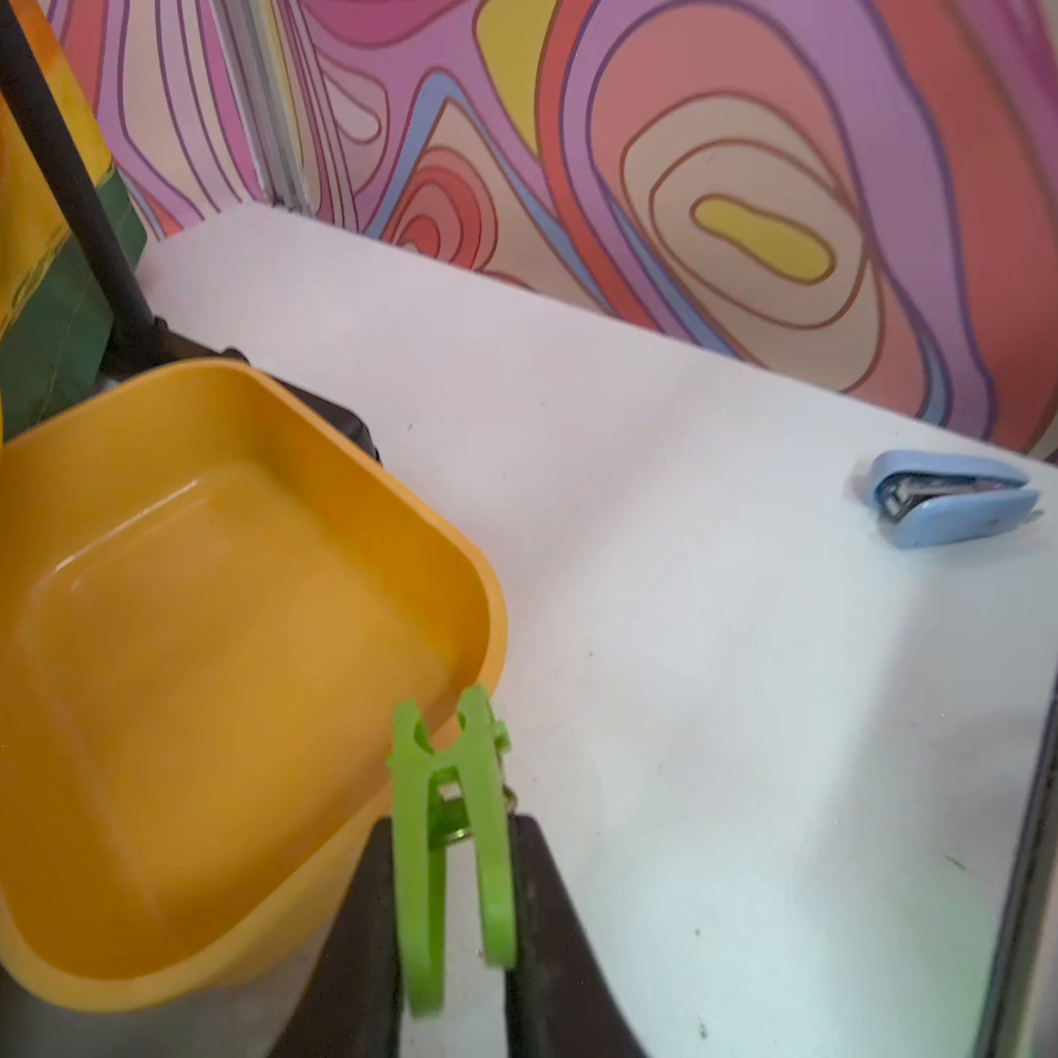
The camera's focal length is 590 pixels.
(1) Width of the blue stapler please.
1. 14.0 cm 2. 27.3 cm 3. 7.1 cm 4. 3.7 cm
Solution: 4.
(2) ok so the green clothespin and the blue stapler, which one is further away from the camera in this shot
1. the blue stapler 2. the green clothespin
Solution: 1.
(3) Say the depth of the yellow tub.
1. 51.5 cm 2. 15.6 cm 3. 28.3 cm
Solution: 3.
